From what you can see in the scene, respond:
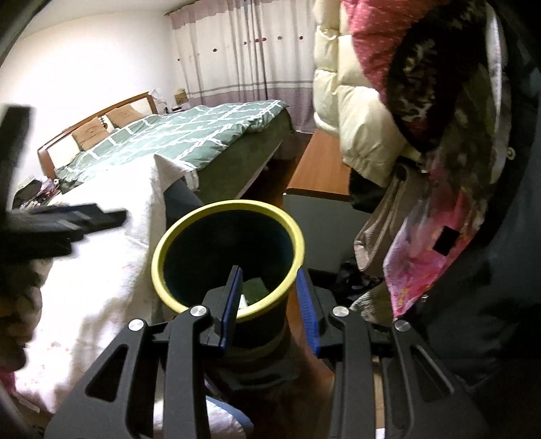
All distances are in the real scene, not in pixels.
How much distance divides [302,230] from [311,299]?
646 millimetres

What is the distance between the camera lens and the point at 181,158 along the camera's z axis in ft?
2.915

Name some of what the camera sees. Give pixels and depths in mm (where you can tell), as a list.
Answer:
- bed (176,135)
- bin (162,257): 304 mm

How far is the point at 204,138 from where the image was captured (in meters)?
1.073

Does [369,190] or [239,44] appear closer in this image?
[369,190]

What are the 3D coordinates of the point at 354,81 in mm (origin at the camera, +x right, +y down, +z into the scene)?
(117, -190, 218)

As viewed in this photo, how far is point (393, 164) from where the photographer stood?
236 mm

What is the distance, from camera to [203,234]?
15.38 inches

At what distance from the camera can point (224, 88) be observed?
2.706 m

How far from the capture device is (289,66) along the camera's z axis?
7.408 feet

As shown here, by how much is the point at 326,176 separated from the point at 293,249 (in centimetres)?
45.7

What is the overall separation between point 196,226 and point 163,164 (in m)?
0.247

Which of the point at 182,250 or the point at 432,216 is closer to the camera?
the point at 432,216

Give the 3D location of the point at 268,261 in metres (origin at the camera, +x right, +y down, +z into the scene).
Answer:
(0.000, 0.083, 0.421)

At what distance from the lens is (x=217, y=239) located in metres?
0.409

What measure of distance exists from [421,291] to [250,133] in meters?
1.372

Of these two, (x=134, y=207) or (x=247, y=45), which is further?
(x=247, y=45)

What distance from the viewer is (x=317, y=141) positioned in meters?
0.962
